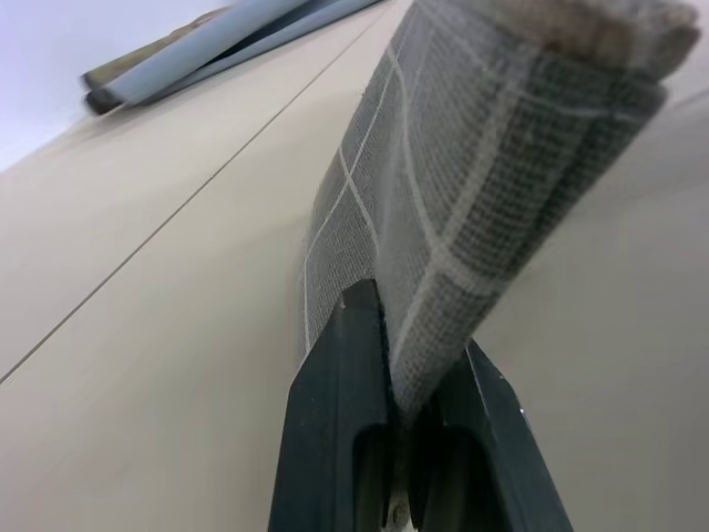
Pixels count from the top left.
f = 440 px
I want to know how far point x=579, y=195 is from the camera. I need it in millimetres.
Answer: 65 mm
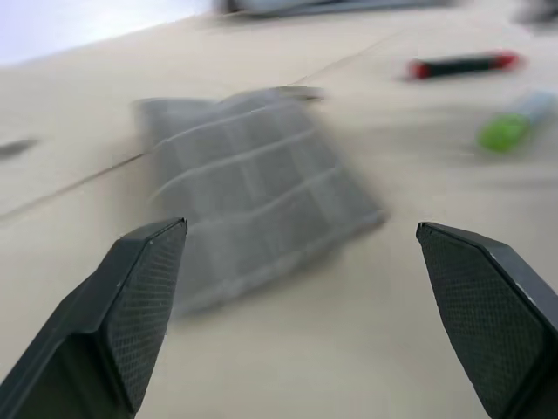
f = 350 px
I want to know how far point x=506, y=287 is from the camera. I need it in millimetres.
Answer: 65 mm
